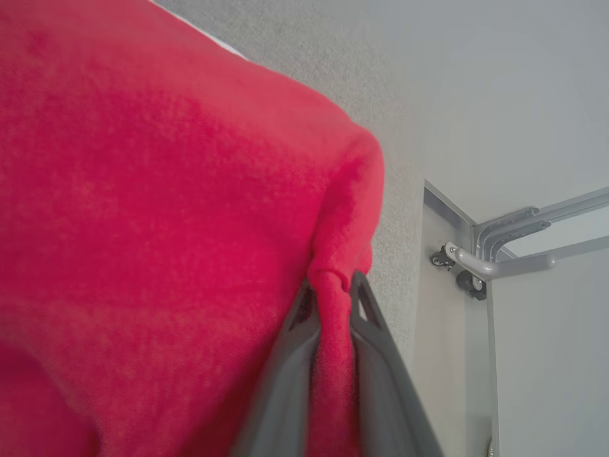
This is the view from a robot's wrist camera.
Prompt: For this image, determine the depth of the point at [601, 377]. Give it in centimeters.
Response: 52.5 cm from the camera.

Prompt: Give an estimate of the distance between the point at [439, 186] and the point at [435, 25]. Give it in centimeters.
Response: That's roughly 39.8 cm.

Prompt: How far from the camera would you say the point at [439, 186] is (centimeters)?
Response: Around 81.1 cm.

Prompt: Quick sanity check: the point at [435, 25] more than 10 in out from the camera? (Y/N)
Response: Y.

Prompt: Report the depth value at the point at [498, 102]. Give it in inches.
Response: It's about 23.0 in away.

